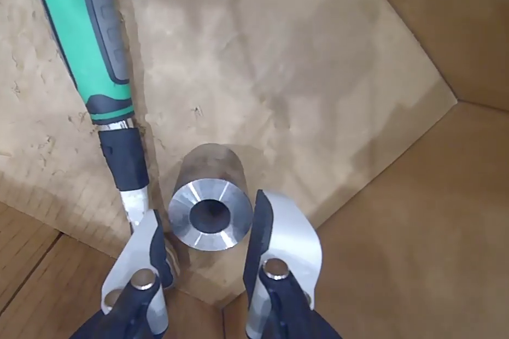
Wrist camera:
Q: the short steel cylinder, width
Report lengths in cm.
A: 3.6 centimetres
